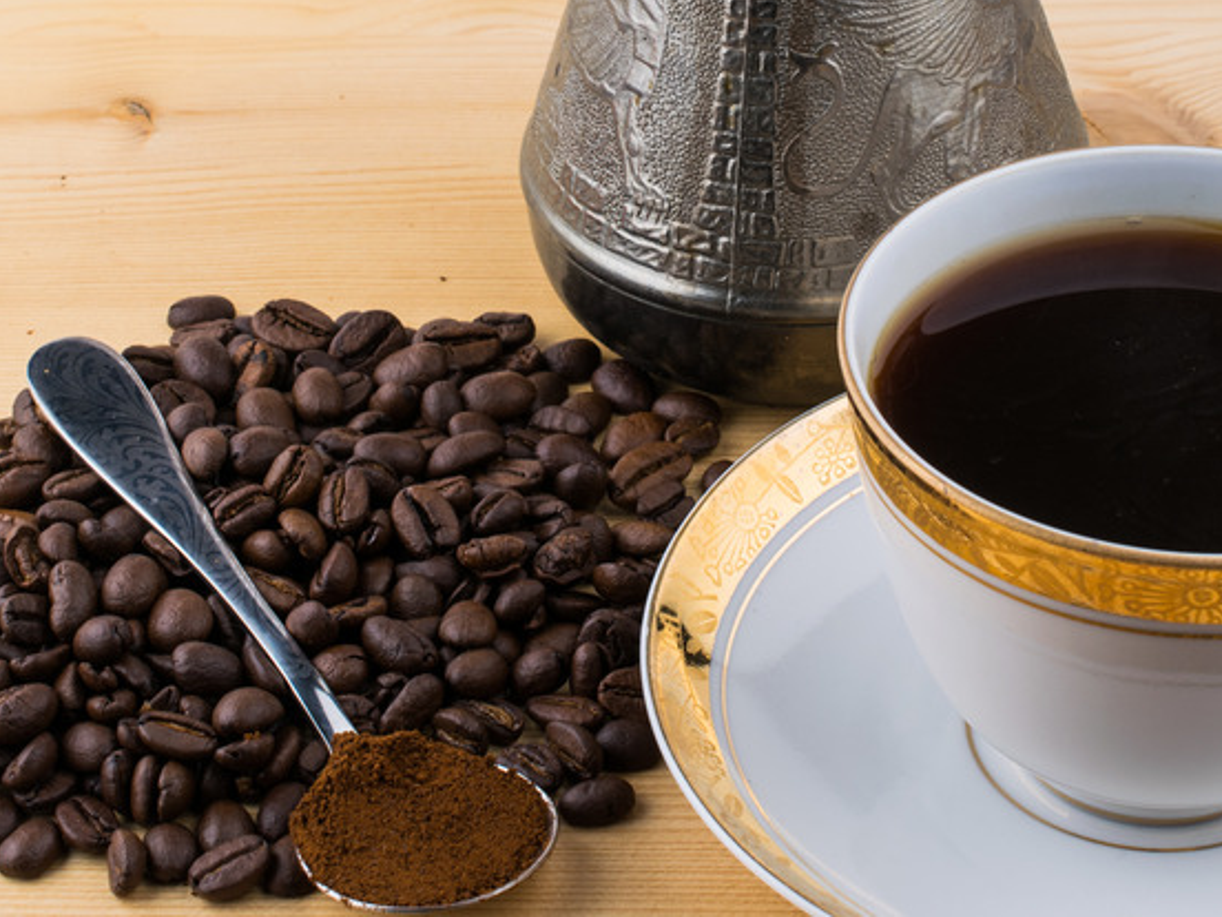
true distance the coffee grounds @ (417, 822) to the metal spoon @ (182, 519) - 76 millimetres
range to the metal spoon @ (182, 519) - 410 millimetres
